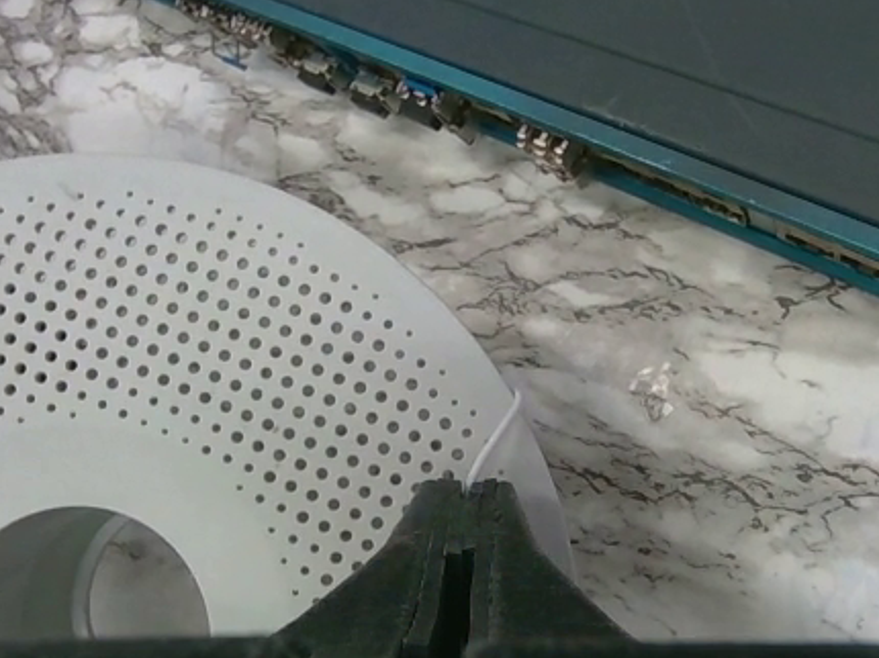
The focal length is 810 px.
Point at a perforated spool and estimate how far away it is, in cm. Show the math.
Location: (160, 342)
Endpoints: (168, 165), (178, 551)
Span in pixels = √((178 − 168)² + (551 − 165)²) = 386 px
True span ≈ 7.8 cm
Depth = focal length × true span / span in pixels = 810 × 7.8 / 386 = 16.4 cm
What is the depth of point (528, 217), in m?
0.237
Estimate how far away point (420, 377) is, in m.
0.157
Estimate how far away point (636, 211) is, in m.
0.225
